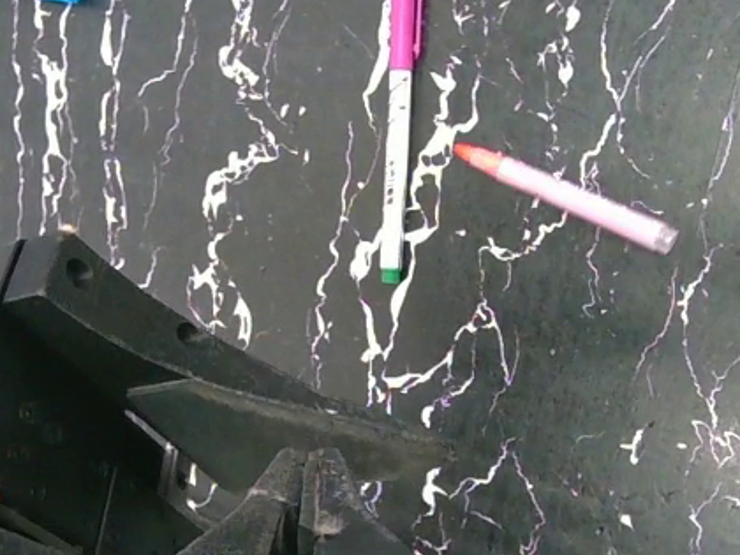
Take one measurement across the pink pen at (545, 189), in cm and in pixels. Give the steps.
True span ≈ 10.6 cm
Opposite edges: (454, 151), (672, 242)
Apparent span = √((672 − 454)² + (242 − 151)²) = 236 px
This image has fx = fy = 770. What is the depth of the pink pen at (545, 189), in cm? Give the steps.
Depth = focal length × true span / apparent span = 770 × 10.6 / 236 = 34.6 cm
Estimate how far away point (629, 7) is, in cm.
30.7
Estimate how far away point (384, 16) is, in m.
0.367
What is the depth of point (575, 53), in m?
0.322
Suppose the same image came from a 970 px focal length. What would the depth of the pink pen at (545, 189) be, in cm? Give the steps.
Depth = focal length × true span / apparent span = 970 × 10.6 / 236 = 43.6 cm
